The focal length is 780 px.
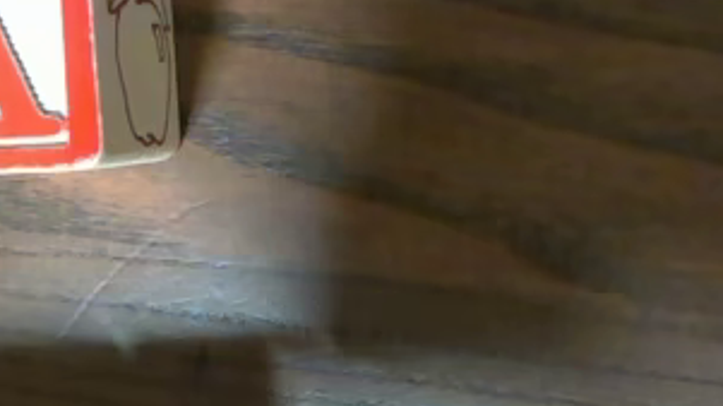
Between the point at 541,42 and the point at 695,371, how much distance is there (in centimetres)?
5.0

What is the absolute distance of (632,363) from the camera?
11.4cm

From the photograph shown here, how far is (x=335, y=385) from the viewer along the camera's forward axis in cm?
11.8

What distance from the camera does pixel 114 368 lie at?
0.395ft

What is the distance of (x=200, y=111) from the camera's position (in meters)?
0.116

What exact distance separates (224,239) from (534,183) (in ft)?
0.149

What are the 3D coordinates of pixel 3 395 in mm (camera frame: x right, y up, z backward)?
(-60, -32, -123)

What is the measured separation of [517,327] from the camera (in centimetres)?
11.5

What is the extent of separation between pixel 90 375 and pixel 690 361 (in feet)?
0.295

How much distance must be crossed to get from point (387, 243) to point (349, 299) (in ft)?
0.033

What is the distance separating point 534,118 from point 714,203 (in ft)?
0.086

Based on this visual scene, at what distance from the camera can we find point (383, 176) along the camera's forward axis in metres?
0.115

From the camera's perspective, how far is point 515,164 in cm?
11.3

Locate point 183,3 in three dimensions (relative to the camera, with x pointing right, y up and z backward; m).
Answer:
(-0.026, 0.029, -0.115)

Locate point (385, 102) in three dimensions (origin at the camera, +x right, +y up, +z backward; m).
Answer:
(0.003, 0.014, -0.114)

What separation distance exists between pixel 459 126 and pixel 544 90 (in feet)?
0.040

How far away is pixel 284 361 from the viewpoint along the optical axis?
11.8cm

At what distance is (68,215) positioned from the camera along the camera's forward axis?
11.9cm
